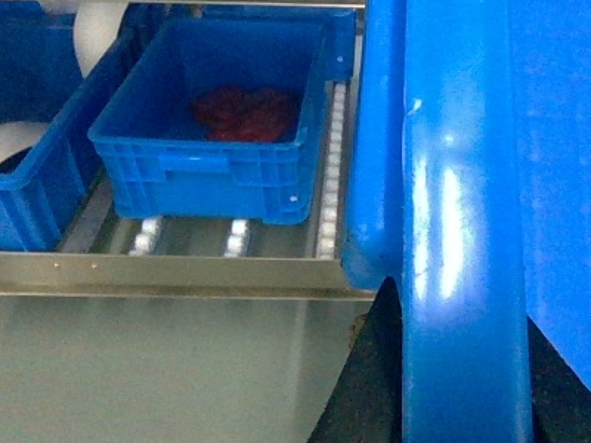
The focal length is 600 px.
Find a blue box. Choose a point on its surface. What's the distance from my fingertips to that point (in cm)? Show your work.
Where the fingertips would meet: at (431, 300), depth ≈ 10.0 cm
Blue box: at (164, 170), depth ≈ 91.6 cm
Ahead = object depth − fingertip depth = 91.6 − 10.0 = 81.6 cm
Right of the fingertips ≈ -33.9 cm
Down from the fingertips ≈ -1.6 cm
Total distance = √(ahead² + right² + down²) = √(81.6² + (-33.9)² + (-1.6)²) = 88.4 cm
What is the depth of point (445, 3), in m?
0.09
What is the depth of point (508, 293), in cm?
7.4
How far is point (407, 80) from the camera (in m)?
0.09
